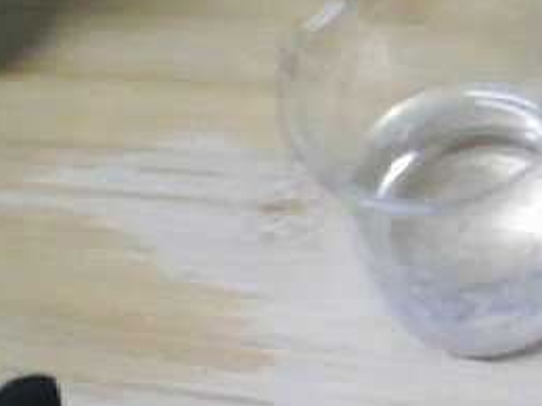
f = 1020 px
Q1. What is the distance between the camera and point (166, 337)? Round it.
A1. 21 cm

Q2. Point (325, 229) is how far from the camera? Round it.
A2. 21 cm

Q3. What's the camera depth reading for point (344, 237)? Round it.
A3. 21 cm

